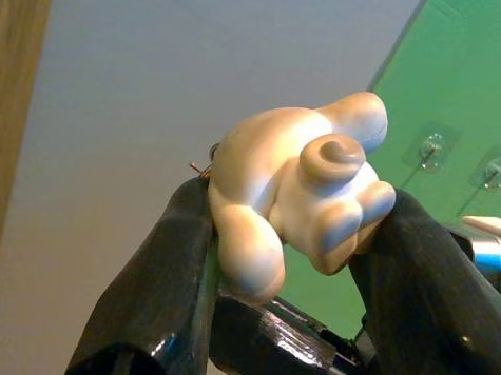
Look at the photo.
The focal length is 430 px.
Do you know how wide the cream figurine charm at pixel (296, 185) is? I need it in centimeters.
3.4 cm

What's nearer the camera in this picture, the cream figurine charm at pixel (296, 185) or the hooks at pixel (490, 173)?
The cream figurine charm

